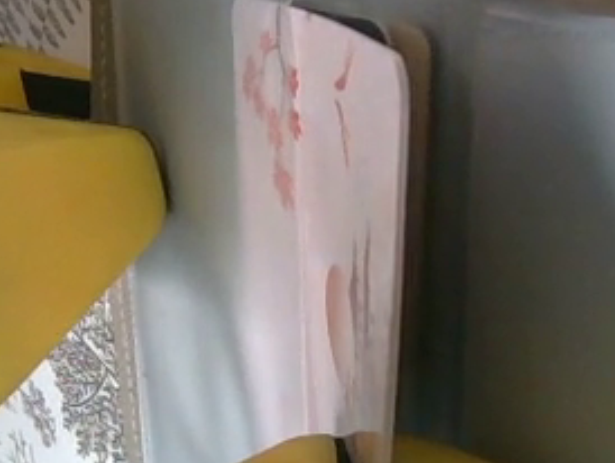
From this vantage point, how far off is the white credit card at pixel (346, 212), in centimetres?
8.5cm

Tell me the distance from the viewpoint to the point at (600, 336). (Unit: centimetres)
7.2cm

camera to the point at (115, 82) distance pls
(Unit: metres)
0.139m

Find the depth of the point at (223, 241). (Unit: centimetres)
12.3cm

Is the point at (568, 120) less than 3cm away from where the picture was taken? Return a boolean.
false

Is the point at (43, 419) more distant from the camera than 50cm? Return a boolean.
false

